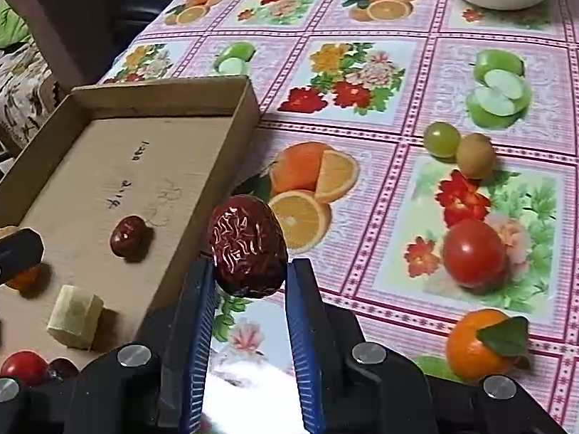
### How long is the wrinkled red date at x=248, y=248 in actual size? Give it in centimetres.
Approximately 3.1 cm.

